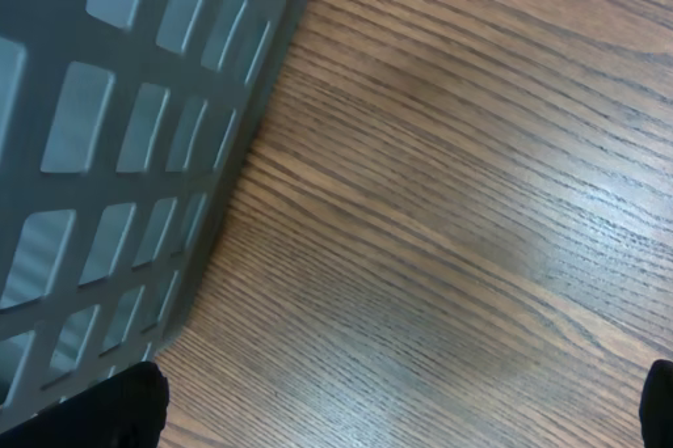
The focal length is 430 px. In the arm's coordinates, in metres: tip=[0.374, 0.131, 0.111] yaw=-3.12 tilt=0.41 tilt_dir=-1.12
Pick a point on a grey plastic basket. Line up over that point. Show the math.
Grey plastic basket: pixel (121, 84)
Spot straight below the gripper: (433, 286)
Offset right in the picture ≈ -0.071 m
Offset up in the picture ≈ 0.071 m
Picture right, in the arm's axes = (cos(yaw), sin(yaw)) = (cos(-3.12), sin(-3.12)) = (-1.000, -0.022)
Picture up, in the arm's axes = (-sin(yaw), cos(yaw)) = (0.022, -1.000)
Move = offset right × picture right + offset up × picture up = -0.071 × (-1.000, -0.022) + 0.071 × (0.022, -1.000) = (0.073, -0.069) m
Target = tip + move = (0.374, 0.131) + (0.073, -0.069) = (0.447, 0.062) m
Distance to move = √(0.073² + (-0.069)²) = 0.100 m
Already lined up (within 0.02 m)? 0.100 ≥ 0.02, so no
